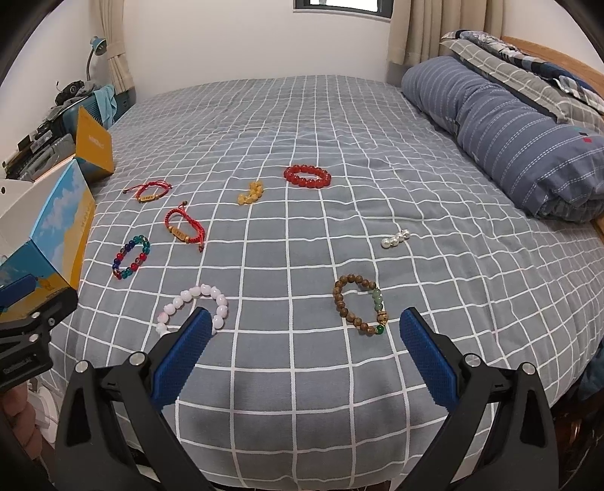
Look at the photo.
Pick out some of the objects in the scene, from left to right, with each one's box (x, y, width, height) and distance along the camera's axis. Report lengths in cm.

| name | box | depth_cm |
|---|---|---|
| multicolored bead bracelet | [112, 235, 38, 44] | 23.5 |
| pearl hair clip | [156, 284, 72, 53] | 21.3 |
| red braided bracelet | [164, 201, 41, 51] | 26.6 |
| red bead bracelet | [284, 165, 47, 24] | 36.9 |
| multicolored bead bracelet | [333, 274, 55, 61] | 21.0 |
| pearl hair clip | [381, 229, 29, 20] | 27.0 |

